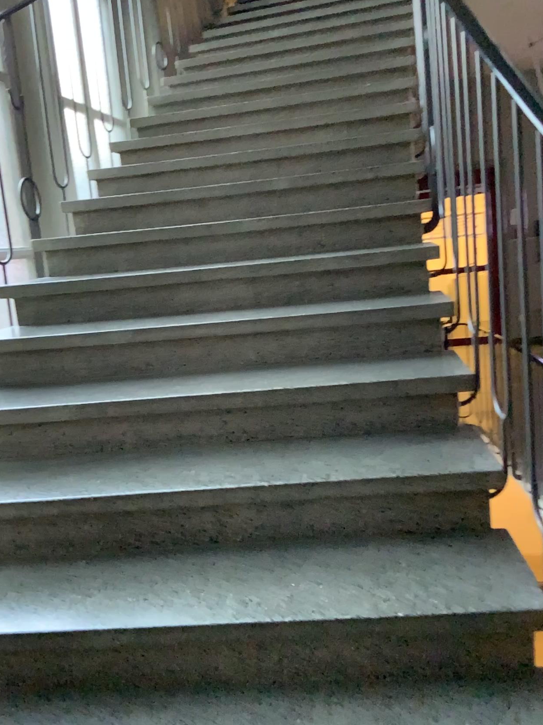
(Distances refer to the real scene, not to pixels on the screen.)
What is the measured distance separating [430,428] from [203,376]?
2.37 feet

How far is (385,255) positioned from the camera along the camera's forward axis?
2.35 m

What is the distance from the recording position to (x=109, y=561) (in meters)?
1.67

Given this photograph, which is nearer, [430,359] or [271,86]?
[430,359]

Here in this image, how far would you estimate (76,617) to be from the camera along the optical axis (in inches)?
55.6

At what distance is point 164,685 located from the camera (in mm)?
1428

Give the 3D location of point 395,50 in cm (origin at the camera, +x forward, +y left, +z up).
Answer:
(403, -73, 185)

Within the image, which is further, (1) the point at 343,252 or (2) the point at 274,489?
(1) the point at 343,252

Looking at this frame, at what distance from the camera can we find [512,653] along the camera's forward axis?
4.38 feet

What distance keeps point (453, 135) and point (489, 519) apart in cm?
107

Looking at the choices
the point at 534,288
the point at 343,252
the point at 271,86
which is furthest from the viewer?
the point at 271,86

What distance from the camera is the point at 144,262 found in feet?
9.04

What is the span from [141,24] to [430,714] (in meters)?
4.19

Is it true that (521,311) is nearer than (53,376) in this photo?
Yes

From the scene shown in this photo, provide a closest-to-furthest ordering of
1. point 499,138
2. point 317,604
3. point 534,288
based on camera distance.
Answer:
point 534,288, point 317,604, point 499,138

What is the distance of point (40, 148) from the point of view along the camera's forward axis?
141 inches

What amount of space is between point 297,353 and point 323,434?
37 centimetres

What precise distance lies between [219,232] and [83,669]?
1.81 m

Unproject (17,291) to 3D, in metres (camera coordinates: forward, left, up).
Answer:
(2.57, 0.95, 0.27)

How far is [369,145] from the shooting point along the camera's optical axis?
321 centimetres

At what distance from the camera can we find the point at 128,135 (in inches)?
152

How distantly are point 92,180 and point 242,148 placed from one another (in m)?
0.77

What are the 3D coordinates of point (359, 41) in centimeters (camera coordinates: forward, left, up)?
(435, -56, 205)
